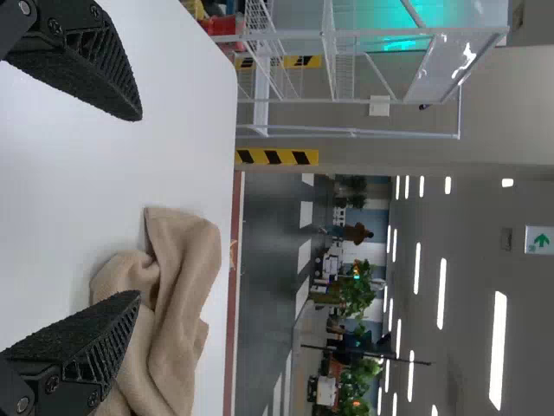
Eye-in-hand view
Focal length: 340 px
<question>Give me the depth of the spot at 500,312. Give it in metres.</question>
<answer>About 3.659 metres from the camera.</answer>
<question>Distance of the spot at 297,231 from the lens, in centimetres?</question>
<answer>I'd estimate 647.2 centimetres.</answer>
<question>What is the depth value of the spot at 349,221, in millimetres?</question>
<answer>Estimated at 11184 millimetres.</answer>
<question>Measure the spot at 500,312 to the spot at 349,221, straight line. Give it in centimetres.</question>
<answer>I'd say 755.0 centimetres.</answer>
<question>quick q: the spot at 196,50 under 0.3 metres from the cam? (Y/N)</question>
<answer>N.</answer>
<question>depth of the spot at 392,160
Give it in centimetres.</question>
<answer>Around 207.6 centimetres.</answer>
